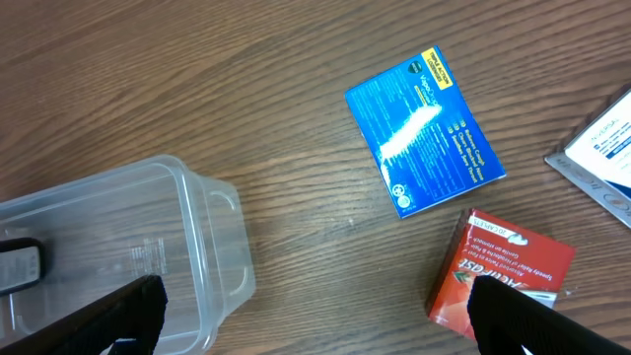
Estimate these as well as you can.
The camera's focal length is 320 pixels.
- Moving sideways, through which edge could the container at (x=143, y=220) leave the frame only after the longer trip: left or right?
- right
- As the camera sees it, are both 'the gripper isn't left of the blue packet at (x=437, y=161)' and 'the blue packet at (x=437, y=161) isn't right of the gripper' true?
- no
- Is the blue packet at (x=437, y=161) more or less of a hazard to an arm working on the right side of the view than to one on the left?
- more
